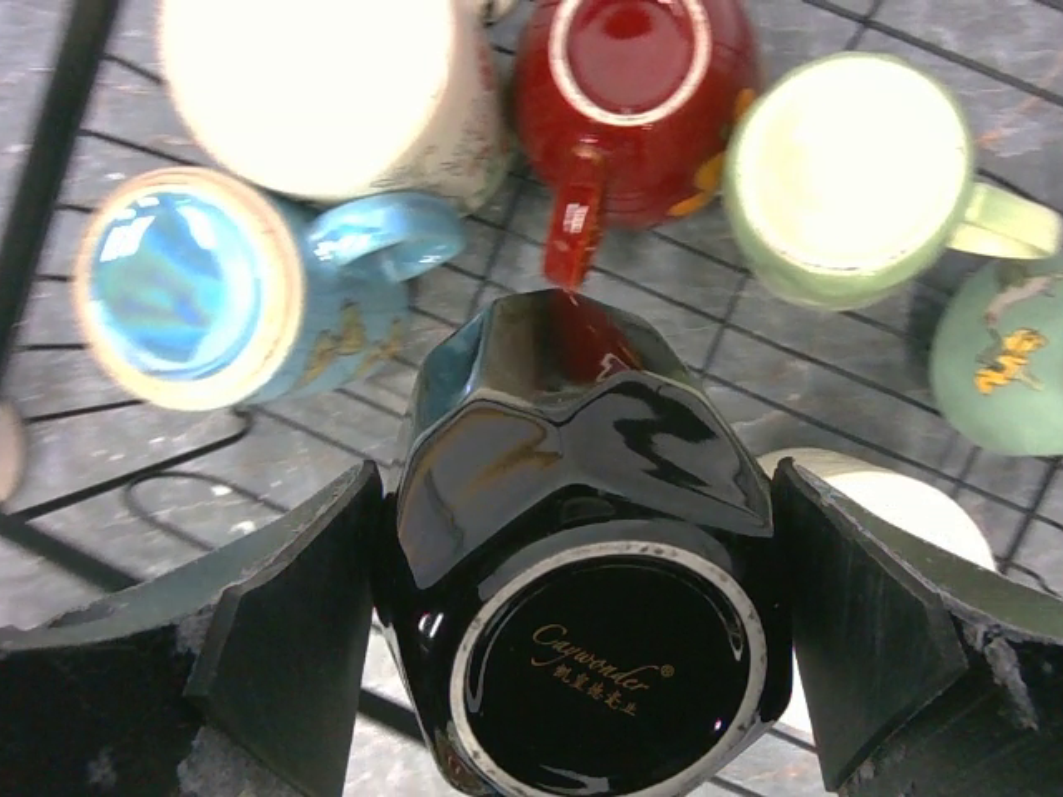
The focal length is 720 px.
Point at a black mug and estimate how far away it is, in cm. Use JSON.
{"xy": [583, 613], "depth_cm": 10.3}
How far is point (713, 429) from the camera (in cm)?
12.6
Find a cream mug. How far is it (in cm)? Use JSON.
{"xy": [334, 92], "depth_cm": 23.4}
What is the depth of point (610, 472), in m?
0.11
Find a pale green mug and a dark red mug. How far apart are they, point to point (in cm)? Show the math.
Pale green mug: at (852, 191), depth ~ 24.0 cm
Dark red mug: at (638, 75), depth ~ 25.4 cm
Offset in the image plane ~ 8.4 cm
Depth offset = 25.4 - 24.0 = 1.4 cm
Straight-line distance = sqrt(offset in the image plane**2 + depth offset**2) = sqrt(8.4**2 + 1.4**2) = 8.5 cm
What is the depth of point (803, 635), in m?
0.12
